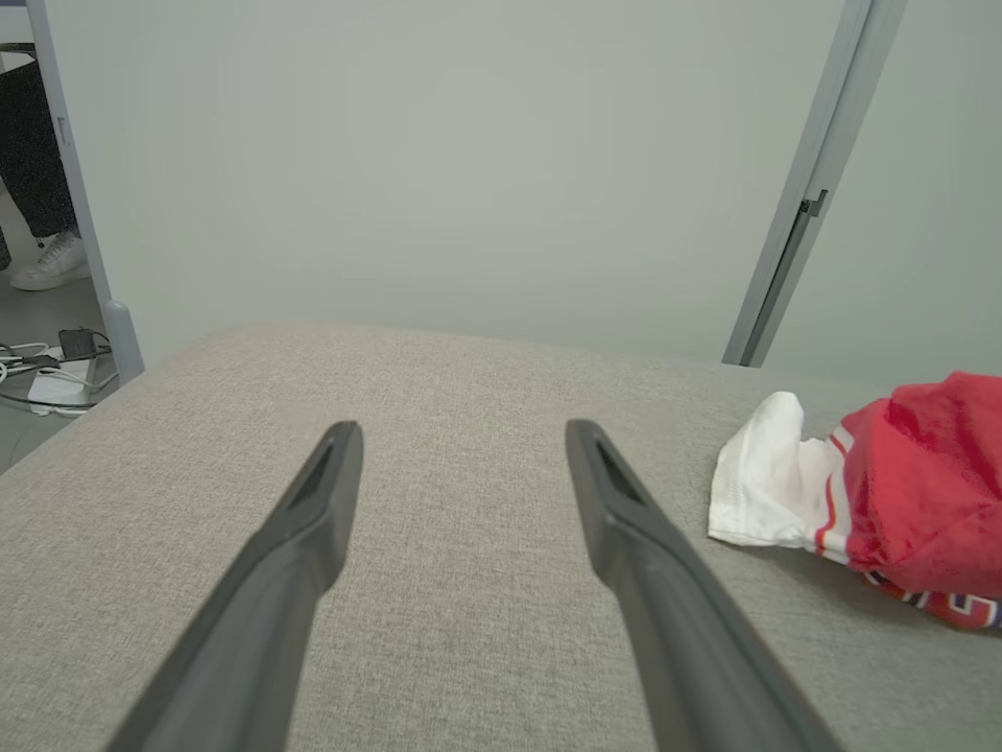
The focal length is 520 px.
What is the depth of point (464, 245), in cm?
72.8
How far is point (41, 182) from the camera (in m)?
1.25
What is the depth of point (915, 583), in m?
0.21
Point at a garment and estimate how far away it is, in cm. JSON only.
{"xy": [951, 494], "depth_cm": 20.5}
